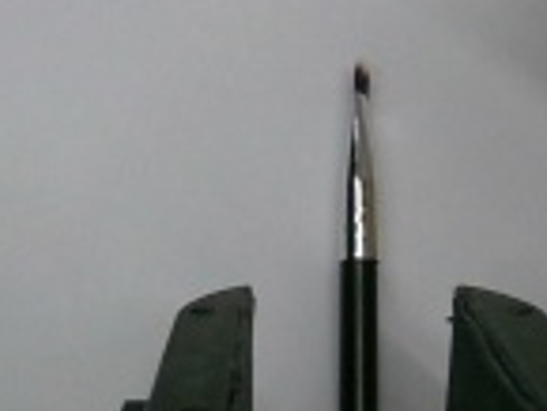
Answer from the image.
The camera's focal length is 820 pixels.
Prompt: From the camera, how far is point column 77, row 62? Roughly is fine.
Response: 6 inches

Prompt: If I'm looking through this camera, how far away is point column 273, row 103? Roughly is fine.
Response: 6 inches

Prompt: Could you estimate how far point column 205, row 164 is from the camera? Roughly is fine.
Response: 5 inches

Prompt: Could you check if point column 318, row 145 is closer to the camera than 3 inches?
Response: nope

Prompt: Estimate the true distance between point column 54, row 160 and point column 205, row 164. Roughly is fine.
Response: 1 inch

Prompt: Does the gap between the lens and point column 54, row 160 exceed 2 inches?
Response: yep

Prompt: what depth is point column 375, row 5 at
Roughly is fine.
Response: 6 inches

